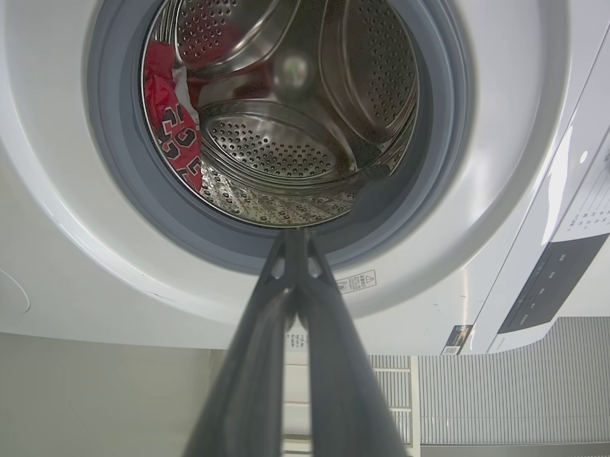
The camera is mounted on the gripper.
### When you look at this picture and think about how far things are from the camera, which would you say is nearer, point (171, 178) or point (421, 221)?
point (421, 221)

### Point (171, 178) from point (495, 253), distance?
15.4 inches

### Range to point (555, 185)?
11.7 inches

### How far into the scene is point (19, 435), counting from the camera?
21.0 inches

